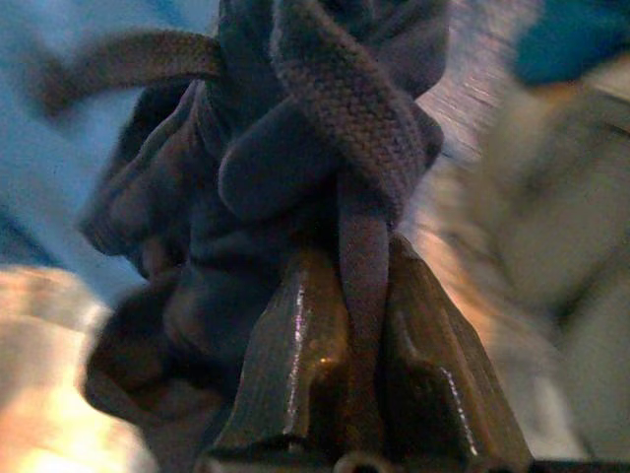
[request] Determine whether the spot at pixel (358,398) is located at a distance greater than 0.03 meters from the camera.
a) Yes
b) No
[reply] a
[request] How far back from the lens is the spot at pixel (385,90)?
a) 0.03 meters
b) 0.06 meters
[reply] b
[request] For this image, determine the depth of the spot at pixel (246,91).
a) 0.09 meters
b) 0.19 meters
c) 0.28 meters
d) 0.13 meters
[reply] a
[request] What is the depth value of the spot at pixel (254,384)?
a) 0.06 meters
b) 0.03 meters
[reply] a
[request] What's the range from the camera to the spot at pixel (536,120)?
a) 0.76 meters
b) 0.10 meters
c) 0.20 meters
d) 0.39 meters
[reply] a
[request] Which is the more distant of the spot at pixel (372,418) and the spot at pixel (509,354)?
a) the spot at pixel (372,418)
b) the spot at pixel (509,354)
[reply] b
